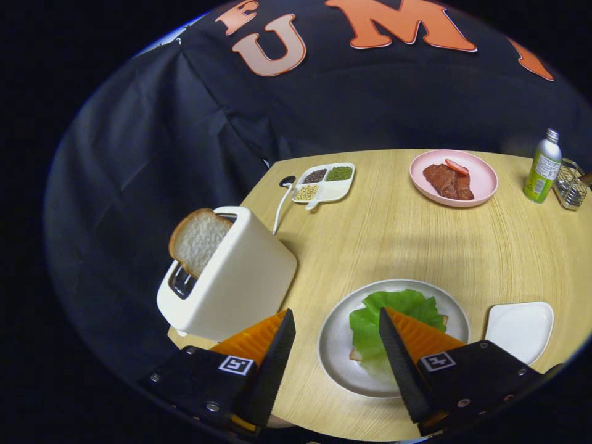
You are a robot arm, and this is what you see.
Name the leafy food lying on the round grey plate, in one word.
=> Lettuce
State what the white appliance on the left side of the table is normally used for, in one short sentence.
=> It is used for toasting bread.
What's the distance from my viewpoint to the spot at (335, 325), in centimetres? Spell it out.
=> twenty-five centimetres
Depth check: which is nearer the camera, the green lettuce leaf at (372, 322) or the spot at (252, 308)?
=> the green lettuce leaf at (372, 322)
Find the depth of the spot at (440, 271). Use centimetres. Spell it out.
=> twenty-five centimetres
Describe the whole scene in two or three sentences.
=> A light wooden table is set with several food items and kitchen things, in front of a dark cloth decorated with large orange letters. Two gripper fingers with orange parts reach in from the bottom edge, near a plate of leafy greens and a white appliance holding a slice of bread. Farther back are a divided dish of small foods, a pink plate with reddish-brown food, and a green bottle.
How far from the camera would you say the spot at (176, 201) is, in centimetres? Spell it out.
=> eighty-five centimetres
